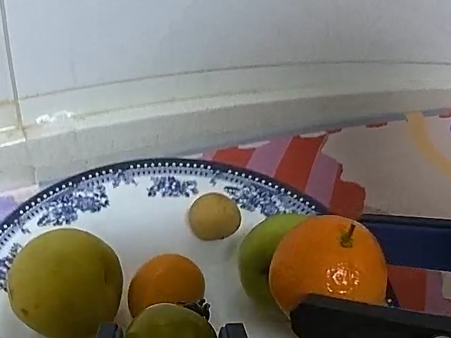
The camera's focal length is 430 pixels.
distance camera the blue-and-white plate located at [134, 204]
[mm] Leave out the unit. 242
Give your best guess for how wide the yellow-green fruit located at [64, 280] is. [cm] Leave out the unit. 4.7
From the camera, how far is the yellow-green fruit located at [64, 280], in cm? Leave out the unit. 16.2
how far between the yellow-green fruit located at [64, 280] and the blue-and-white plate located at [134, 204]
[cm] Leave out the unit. 8.9
